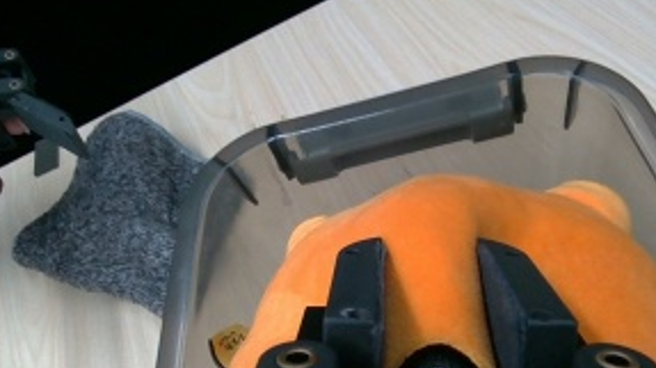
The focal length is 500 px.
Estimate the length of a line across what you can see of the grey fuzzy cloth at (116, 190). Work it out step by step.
Physical span ≈ 12.8 cm
Opposite edges: (84, 289), (141, 118)
Span in pixels = √((141 - 84)² + (289 - 118)²) = 180 px
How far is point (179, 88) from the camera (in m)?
0.444
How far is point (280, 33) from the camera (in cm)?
45.1
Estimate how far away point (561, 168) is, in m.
0.201
